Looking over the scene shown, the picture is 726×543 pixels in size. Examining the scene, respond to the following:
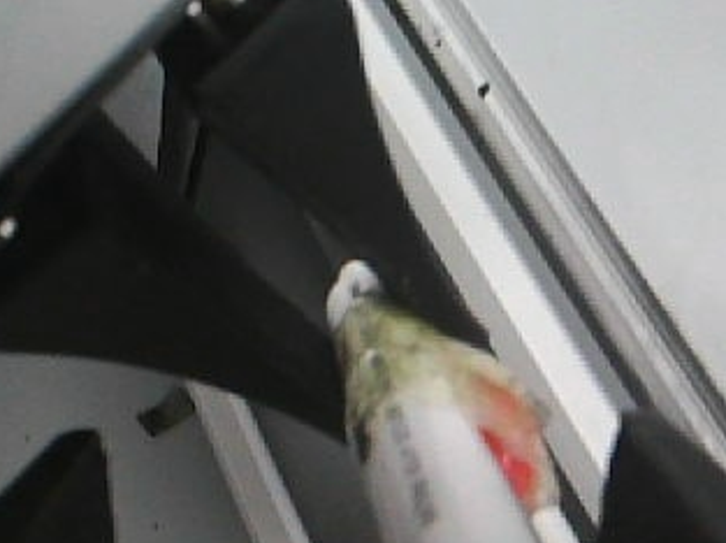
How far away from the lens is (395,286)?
0.533 feet

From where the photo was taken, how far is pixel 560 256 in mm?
289

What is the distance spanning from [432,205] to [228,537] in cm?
83.9

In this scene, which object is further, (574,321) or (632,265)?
(574,321)

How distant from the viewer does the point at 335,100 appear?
0.141 m

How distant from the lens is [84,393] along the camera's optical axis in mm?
1163

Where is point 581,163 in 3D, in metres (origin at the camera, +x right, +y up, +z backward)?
(0.053, 0.026, -0.274)

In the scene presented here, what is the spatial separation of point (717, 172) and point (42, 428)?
39.28 inches

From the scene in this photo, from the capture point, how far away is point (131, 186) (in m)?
0.138

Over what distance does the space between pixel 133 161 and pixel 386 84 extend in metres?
0.215

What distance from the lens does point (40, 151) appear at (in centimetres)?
13.0

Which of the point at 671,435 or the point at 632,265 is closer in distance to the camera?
the point at 671,435

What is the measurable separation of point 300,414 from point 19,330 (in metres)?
0.044

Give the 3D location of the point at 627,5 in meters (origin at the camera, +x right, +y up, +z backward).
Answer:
(0.057, 0.057, -0.241)

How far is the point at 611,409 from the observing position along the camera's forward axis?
0.308 m

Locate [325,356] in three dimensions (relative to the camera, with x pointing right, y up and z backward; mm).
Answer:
(-5, -12, -165)

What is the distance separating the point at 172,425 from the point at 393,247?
1039 mm

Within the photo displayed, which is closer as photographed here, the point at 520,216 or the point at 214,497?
the point at 520,216

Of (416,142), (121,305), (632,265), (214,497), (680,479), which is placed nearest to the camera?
(680,479)

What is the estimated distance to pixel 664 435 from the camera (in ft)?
0.354

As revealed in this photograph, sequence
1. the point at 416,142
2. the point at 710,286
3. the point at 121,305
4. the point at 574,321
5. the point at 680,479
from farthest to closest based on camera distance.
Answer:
the point at 416,142, the point at 574,321, the point at 710,286, the point at 121,305, the point at 680,479

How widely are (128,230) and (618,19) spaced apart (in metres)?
0.146

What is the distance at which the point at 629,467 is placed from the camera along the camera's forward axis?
4.14 inches
